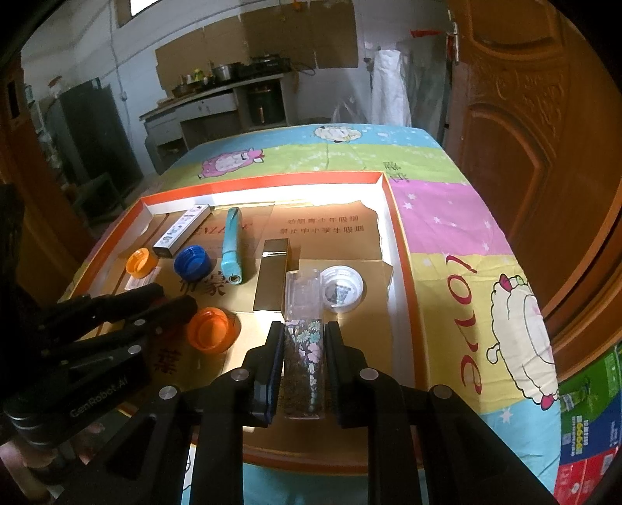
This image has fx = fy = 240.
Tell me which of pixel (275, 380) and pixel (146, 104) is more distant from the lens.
pixel (146, 104)
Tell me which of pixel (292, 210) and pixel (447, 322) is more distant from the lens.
pixel (292, 210)
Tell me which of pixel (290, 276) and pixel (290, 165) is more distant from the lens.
pixel (290, 165)
